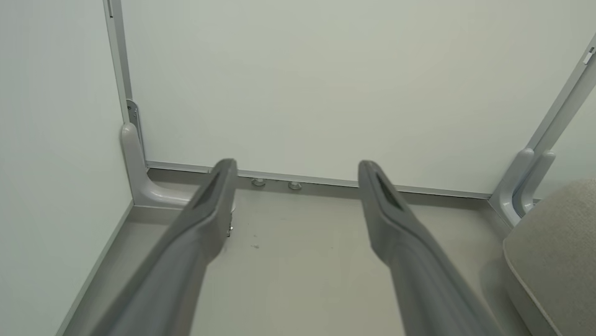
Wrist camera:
### What is the distance between the camera and point x=557, y=335 in centimetres? A rough figure will do.
50

### What is the distance between the camera and point x=244, y=159 in centimetres? A rough figure will do.
73

### What is the distance between the camera and point x=389, y=255 in centimetres? A rough figure will do.
9

### What is the distance between the camera and point x=167, y=278 in centimetres? A rough figure will do.
7

